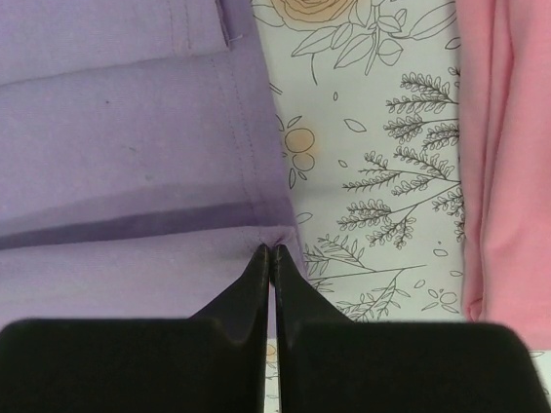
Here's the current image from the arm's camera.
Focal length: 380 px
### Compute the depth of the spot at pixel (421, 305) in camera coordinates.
0.200 m

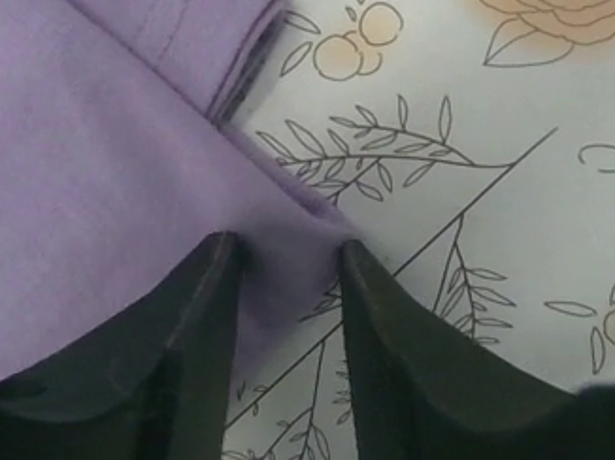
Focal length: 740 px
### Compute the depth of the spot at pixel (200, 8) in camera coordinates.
0.136 m

